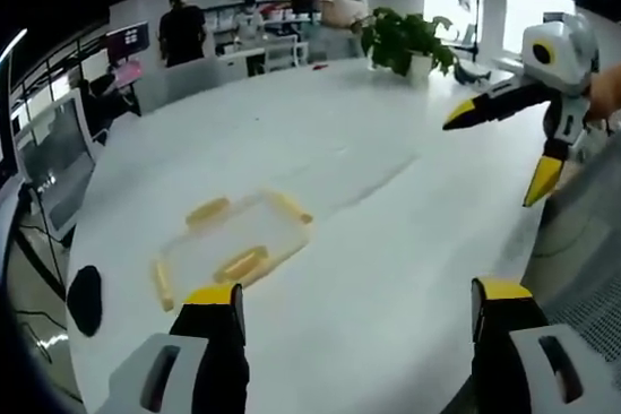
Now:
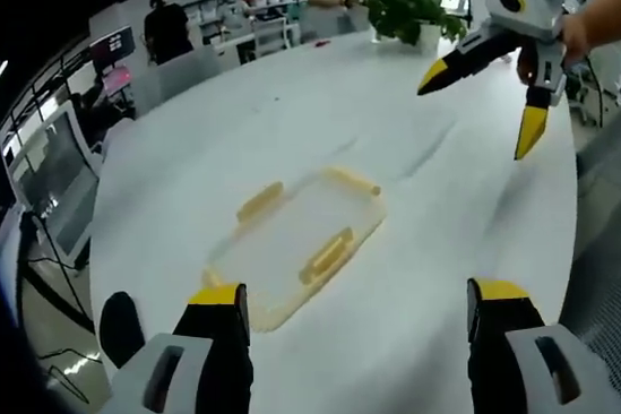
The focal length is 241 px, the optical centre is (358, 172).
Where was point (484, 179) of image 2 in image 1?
[425, 217]
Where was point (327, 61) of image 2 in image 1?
[320, 85]
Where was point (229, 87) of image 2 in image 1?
[222, 101]
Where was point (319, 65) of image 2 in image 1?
[312, 87]
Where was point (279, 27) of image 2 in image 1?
[290, 44]
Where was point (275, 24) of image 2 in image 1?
[287, 40]
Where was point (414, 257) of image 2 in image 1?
[324, 284]
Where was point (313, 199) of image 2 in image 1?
[255, 217]
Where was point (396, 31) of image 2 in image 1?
[388, 60]
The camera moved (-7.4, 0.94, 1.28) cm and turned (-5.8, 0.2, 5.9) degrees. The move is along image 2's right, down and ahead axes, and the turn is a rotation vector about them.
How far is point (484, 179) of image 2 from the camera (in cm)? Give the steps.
Same point in image 1: (425, 217)
Lens distortion: too large to triangulate
Estimated depth: about 27.0 cm
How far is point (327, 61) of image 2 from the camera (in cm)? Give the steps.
Same point in image 1: (320, 85)
Lens distortion: too large to triangulate
Estimated depth: about 74.6 cm
